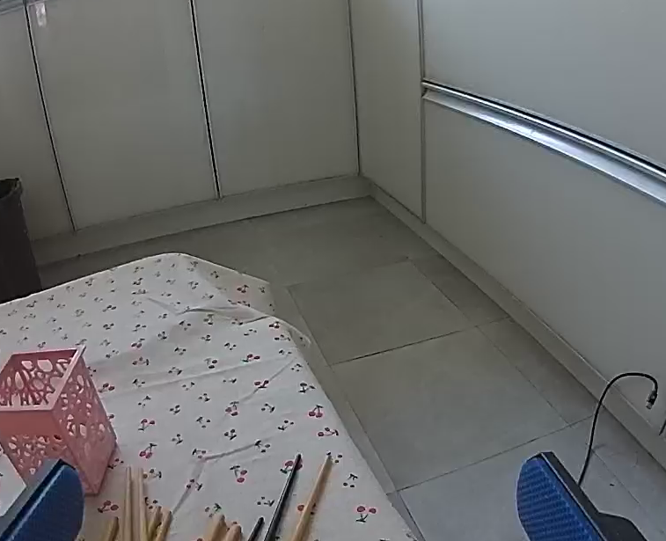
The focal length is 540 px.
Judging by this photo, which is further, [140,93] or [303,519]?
[140,93]

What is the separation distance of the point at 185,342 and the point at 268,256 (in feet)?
2.522

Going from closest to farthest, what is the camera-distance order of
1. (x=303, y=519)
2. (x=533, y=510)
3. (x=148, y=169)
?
1. (x=533, y=510)
2. (x=303, y=519)
3. (x=148, y=169)

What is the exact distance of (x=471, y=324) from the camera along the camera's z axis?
1.023 metres

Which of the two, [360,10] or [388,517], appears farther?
[360,10]

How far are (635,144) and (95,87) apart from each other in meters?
1.169

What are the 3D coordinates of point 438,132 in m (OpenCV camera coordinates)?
(0.214, -0.281, 1.062)

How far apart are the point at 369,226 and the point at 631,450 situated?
0.905 m

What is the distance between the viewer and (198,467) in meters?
0.411

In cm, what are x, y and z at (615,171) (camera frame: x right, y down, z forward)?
(36.7, -13.4, 63.0)

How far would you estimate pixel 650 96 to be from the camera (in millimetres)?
537

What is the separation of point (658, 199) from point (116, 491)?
2.139ft

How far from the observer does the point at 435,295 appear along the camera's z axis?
3.686 feet

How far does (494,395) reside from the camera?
840 mm

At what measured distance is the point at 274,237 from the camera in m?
1.412

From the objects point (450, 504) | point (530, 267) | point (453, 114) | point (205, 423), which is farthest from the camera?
point (453, 114)

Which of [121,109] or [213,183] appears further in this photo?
[213,183]

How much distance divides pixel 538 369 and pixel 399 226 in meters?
0.635

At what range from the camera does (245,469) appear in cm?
41.0

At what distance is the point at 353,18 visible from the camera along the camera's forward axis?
4.296ft

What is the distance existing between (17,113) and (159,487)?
114.2 centimetres

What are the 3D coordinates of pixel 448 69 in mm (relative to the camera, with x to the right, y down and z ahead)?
(220, -381, 965)

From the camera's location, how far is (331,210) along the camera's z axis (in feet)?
5.046
